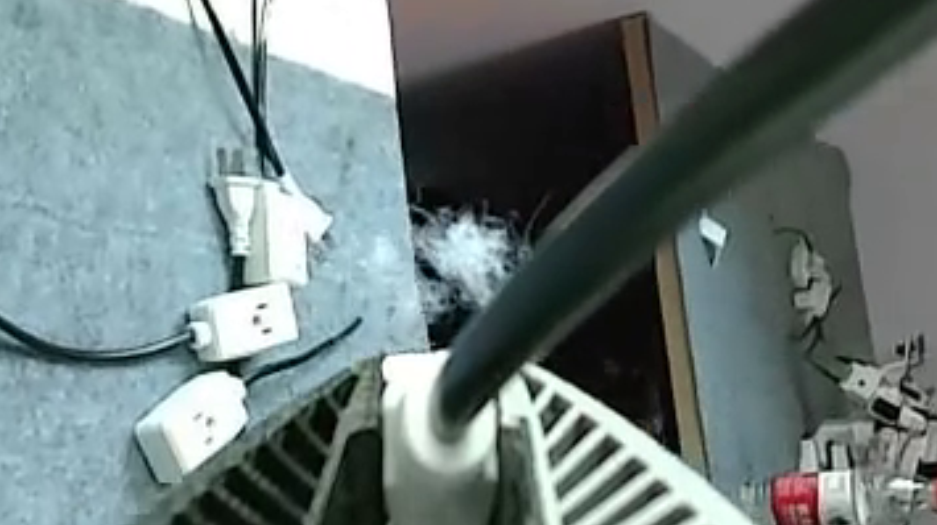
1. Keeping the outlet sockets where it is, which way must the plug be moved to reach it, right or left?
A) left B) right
A)
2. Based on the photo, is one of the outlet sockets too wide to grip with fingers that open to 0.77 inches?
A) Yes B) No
A)
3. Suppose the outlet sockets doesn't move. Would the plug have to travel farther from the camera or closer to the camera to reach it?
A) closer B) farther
B)
